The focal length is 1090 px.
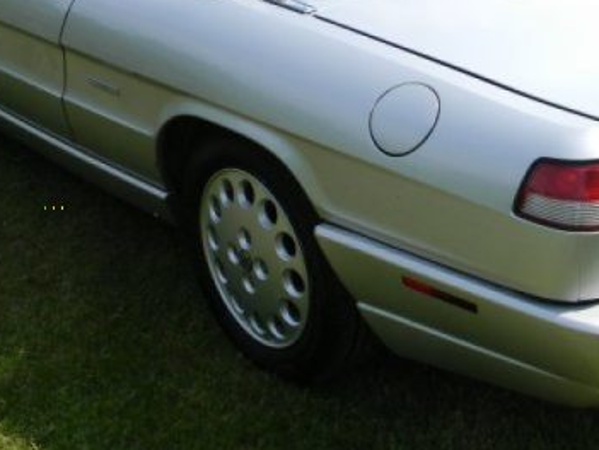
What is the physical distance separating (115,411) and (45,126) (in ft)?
4.04

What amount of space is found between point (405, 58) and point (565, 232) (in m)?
0.63

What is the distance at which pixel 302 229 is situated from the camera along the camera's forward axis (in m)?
2.79

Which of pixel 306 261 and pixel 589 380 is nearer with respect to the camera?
pixel 589 380

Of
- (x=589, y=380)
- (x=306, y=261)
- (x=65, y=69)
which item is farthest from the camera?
(x=65, y=69)

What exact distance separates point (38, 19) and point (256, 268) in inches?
49.6

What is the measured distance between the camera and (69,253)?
3.94 metres

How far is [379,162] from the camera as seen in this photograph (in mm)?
2446

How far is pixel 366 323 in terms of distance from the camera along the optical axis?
2763 millimetres

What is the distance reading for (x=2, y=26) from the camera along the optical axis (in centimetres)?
389

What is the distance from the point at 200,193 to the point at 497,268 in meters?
1.14

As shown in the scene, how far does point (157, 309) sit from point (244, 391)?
22.1 inches

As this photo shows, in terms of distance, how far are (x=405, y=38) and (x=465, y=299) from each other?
70 cm

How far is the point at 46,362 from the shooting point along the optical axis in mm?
3309

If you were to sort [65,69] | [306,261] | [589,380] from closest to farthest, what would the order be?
[589,380] → [306,261] → [65,69]

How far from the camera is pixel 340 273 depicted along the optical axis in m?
2.67

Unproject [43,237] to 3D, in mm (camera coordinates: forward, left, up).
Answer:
(4050, 917, -40)

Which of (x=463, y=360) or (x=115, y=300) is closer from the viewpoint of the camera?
(x=463, y=360)

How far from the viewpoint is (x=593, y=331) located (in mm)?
2168

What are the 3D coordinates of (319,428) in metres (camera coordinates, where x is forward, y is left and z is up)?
(2.93, -0.06, -0.53)

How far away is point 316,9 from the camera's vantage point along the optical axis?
2.88m

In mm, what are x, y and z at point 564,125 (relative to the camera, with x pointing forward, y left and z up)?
(2214, -545, 204)
